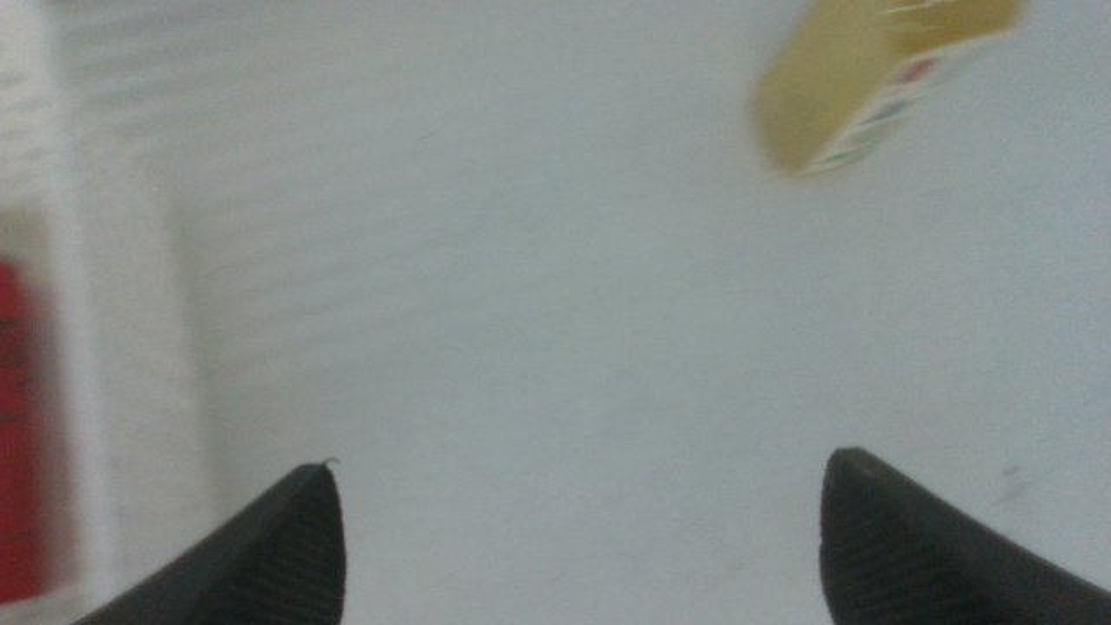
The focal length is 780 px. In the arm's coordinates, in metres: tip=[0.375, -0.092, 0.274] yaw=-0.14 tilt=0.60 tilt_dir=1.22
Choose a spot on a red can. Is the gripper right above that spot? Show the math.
Red can: at (18, 417)
Spot straight below the gripper: (494, 498)
Offset right in the image ≈ -0.183 m
Offset up in the image ≈ 0.035 m
Image right, in the arm's axes = (cos(yaw), sin(yaw)) = (cos(-0.14), sin(-0.14)) = (0.990, -0.140)
Image up, in the arm's axes = (-sin(yaw), cos(yaw)) = (0.140, 0.990)
Move = offset right × image right + offset up × image up = -0.183 × (0.990, -0.140) + 0.035 × (0.140, 0.990) = (-0.176, 0.060) m
Target = tip + move = (0.375, -0.092) + (-0.176, 0.060) = (0.199, -0.032) m
Length of the move = √((-0.176)² + 0.060²) = 0.186 m
Lined up (within 0.02 m)? 0.186 ≥ 0.02, so no
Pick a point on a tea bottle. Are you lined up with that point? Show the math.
Tea bottle: at (868, 87)
Spot straight below the gripper: (494, 498)
Offset right in the image ≈ 0.154 m
Offset up in the image ≈ 0.164 m
Image right, in the arm's axes = (cos(yaw), sin(yaw)) = (cos(-0.14), sin(-0.14)) = (0.990, -0.140)
Image up, in the arm's axes = (-sin(yaw), cos(yaw)) = (0.140, 0.990)
Move = offset right × image right + offset up × image up = 0.154 × (0.990, -0.140) + 0.164 × (0.140, 0.990) = (0.175, 0.141) m
Target = tip + move = (0.375, -0.092) + (0.175, 0.141) = (0.550, 0.049) m
Length of the move = √(0.175² + 0.141²) = 0.225 m
Lined up (within 0.02 m)? 0.225 ≥ 0.02, so no
